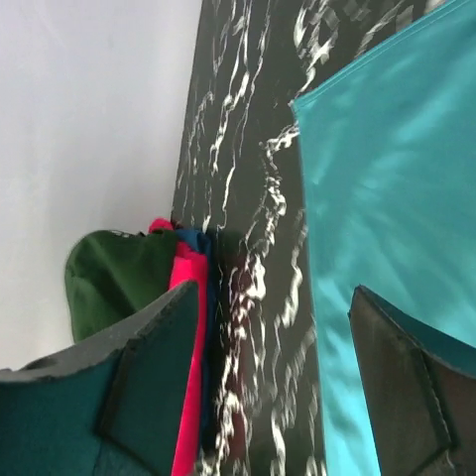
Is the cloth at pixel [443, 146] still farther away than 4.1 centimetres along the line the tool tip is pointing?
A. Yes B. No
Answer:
A
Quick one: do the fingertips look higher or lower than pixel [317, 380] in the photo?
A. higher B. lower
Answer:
A
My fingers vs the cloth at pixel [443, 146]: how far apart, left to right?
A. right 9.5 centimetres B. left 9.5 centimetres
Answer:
A
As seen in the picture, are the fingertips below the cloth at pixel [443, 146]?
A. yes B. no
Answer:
A
